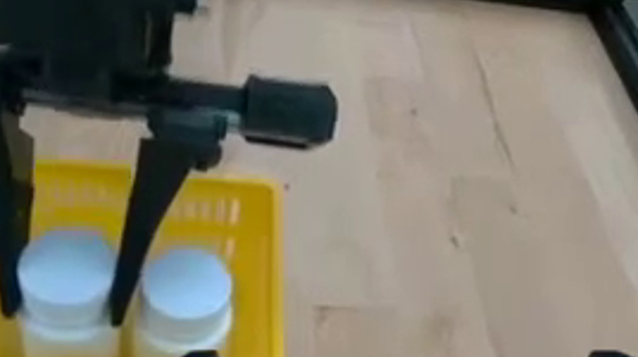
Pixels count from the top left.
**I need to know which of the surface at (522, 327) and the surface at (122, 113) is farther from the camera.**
the surface at (522, 327)

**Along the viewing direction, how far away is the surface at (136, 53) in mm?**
278 millimeters

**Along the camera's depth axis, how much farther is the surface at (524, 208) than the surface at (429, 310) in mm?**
68 millimeters

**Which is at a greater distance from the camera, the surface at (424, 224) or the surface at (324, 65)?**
the surface at (324, 65)

